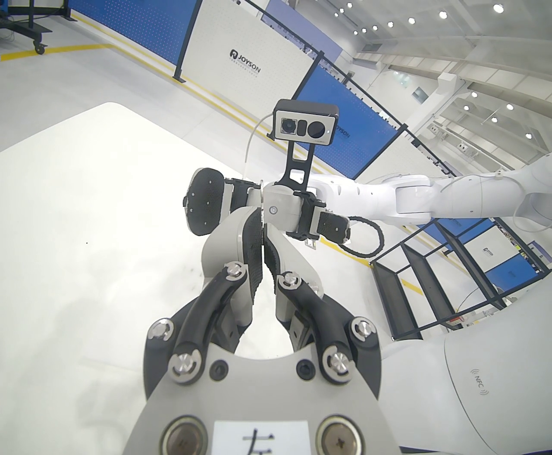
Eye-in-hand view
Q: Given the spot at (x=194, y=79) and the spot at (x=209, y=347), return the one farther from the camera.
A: Probably the spot at (x=194, y=79).
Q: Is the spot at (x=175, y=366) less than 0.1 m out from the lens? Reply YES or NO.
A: YES.
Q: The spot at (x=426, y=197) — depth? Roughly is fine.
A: It's 0.4 m away.
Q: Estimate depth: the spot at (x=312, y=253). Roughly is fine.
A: 1.8 m or so.
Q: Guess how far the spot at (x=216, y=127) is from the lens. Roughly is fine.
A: Somewhere near 2.3 m.
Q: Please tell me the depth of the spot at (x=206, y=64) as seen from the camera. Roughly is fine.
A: It's 2.5 m away.
